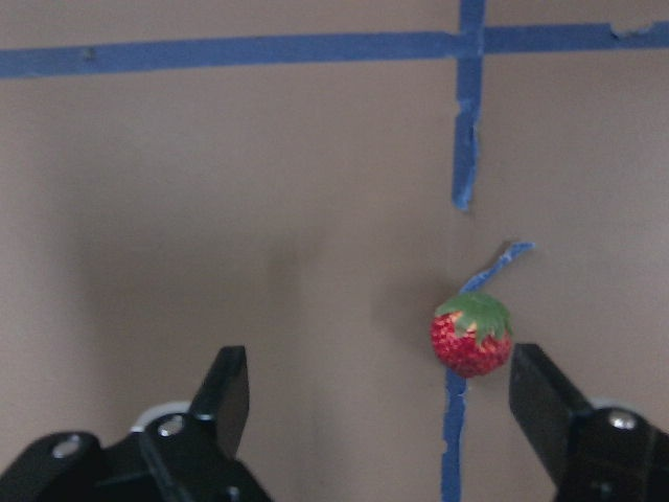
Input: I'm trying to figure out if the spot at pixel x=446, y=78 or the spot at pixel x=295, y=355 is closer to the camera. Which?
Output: Of the spot at pixel x=446, y=78 and the spot at pixel x=295, y=355, the lower depth value goes to the spot at pixel x=446, y=78.
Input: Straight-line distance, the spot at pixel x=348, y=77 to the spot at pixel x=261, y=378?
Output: As the crow flies, the spot at pixel x=348, y=77 to the spot at pixel x=261, y=378 is 5.3 inches.
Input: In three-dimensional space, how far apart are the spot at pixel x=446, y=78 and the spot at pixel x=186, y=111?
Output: Between the spot at pixel x=446, y=78 and the spot at pixel x=186, y=111, the distance is 4.0 inches.
